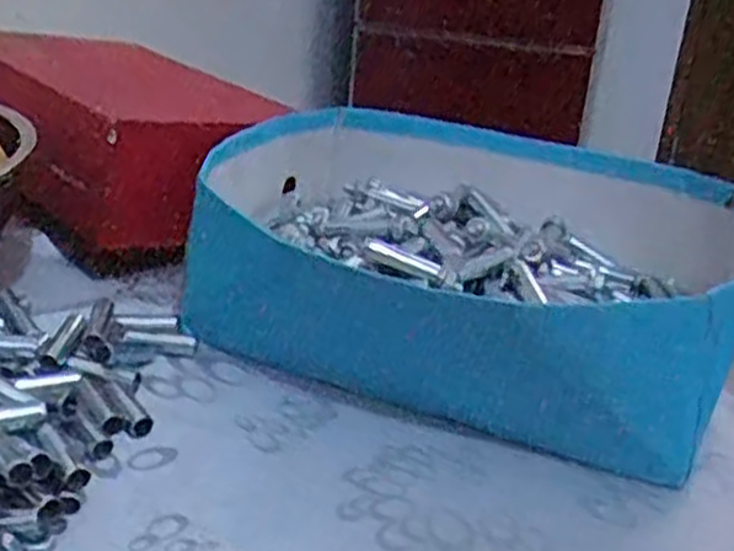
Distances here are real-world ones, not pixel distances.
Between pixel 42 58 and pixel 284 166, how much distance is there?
0.819ft

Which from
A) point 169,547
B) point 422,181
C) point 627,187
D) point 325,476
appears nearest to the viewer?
point 169,547

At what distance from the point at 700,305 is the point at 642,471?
8.6 centimetres

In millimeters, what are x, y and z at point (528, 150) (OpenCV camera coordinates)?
(107, -83, 613)

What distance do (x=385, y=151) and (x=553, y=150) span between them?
0.11 m

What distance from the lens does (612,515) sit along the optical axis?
406 millimetres

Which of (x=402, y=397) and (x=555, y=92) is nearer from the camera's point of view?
(x=402, y=397)

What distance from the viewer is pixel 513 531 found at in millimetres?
392

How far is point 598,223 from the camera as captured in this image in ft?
2.03

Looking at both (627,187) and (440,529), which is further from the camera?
(627,187)

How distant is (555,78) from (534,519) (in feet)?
1.65

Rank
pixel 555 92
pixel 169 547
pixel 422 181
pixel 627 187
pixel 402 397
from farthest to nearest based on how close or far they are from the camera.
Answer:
1. pixel 555 92
2. pixel 422 181
3. pixel 627 187
4. pixel 402 397
5. pixel 169 547

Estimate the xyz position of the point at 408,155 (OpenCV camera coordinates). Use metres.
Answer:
(0.029, -0.082, 0.627)

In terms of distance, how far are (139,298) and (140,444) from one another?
14.4 cm

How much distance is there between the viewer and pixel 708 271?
614mm

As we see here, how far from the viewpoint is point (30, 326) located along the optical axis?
0.49m

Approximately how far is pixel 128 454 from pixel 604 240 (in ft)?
1.20

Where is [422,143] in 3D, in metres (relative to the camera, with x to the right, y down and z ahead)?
(0.037, -0.089, 0.621)

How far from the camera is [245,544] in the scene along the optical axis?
1.213 feet

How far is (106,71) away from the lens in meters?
0.72

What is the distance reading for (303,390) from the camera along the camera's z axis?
477 mm

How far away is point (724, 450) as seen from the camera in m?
0.45

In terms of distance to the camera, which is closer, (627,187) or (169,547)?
(169,547)
